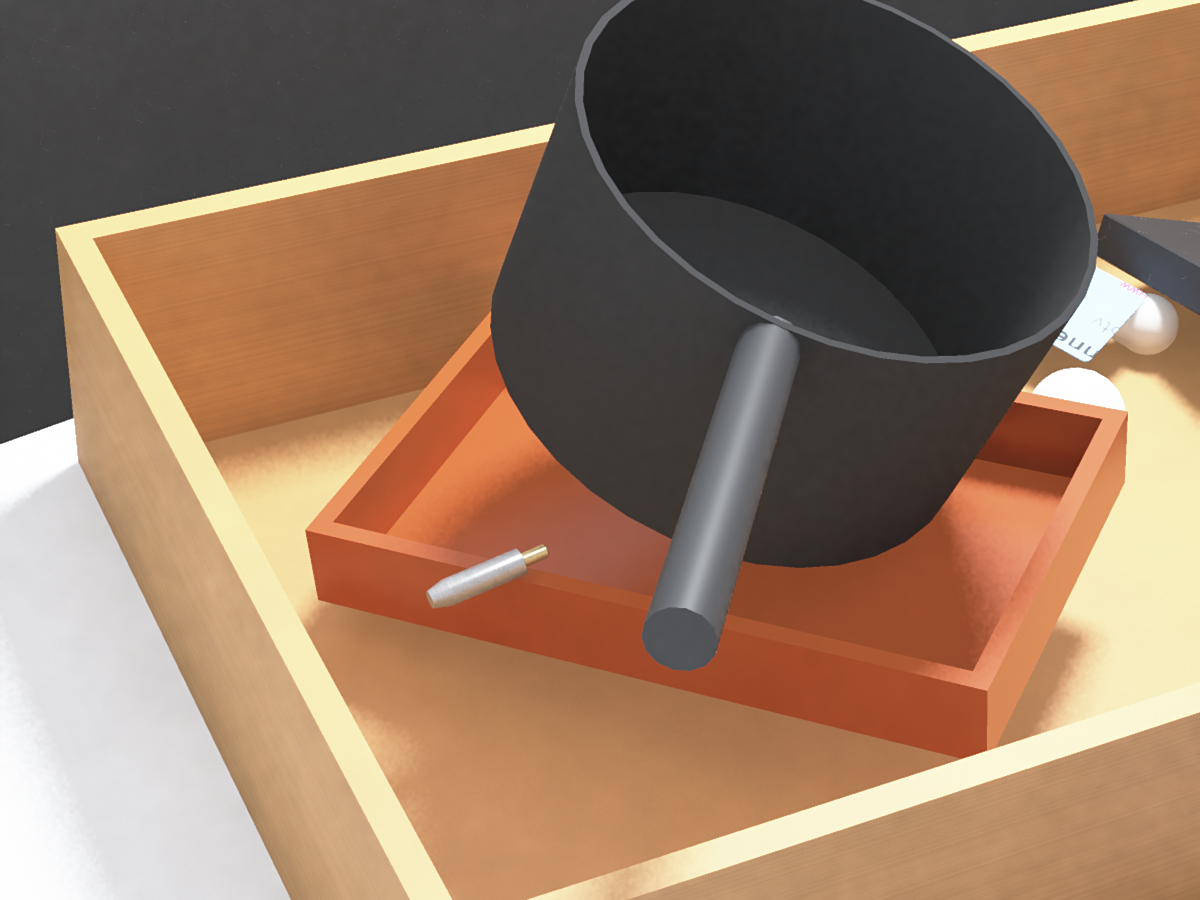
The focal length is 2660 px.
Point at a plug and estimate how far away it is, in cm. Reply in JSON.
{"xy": [484, 576], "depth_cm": 97.8}
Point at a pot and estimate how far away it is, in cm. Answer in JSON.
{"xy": [814, 227], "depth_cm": 109.2}
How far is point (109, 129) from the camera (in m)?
1.366
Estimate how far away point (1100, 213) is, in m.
1.300
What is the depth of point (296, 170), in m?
1.456
